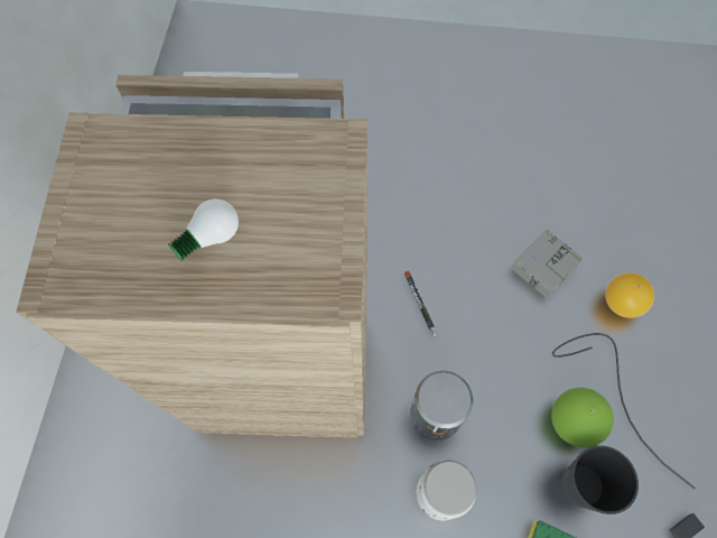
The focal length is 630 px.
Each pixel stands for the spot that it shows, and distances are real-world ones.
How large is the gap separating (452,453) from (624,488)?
0.224 metres

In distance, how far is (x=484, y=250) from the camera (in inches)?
39.64

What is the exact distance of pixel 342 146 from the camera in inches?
19.59

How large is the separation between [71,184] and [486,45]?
0.901 m

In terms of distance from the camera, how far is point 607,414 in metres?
0.834

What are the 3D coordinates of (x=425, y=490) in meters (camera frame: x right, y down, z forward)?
(0.081, 0.269, 0.765)

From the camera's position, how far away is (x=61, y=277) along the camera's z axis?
17.91 inches

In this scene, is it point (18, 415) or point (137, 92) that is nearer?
point (137, 92)

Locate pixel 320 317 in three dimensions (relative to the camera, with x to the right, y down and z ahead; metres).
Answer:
(-0.026, 0.034, 0.440)

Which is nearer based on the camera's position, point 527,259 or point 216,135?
point 216,135

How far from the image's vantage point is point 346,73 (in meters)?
1.153

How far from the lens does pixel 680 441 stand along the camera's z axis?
88.5 cm

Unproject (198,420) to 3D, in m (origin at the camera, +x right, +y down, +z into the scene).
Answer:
(-0.205, 0.194, 0.807)

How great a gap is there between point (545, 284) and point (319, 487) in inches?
17.45

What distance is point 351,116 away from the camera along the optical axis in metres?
1.115

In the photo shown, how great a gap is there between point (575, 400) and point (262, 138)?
572mm

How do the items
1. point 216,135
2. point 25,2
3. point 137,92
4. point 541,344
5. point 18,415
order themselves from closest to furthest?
point 216,135
point 137,92
point 25,2
point 18,415
point 541,344

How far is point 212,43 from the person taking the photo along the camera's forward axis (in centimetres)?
118.6

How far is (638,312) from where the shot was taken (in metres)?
0.917

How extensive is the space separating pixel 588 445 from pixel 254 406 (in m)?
0.451

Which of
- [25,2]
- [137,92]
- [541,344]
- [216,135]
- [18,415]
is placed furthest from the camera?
[541,344]

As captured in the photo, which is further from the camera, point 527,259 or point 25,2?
point 527,259

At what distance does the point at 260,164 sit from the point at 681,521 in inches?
29.13
